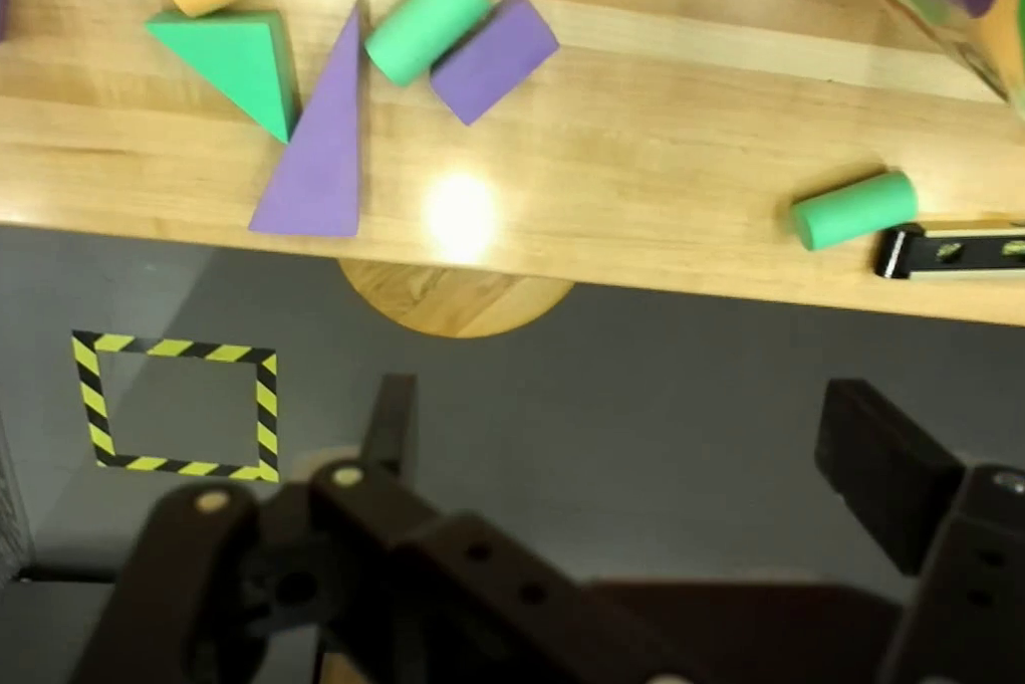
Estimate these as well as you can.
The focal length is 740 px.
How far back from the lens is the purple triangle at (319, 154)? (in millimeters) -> 472 millimeters
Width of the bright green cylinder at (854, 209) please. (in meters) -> 0.037 meters
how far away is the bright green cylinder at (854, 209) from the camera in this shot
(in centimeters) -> 51.2 centimeters
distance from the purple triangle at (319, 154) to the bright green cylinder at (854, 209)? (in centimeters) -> 36.6 centimeters
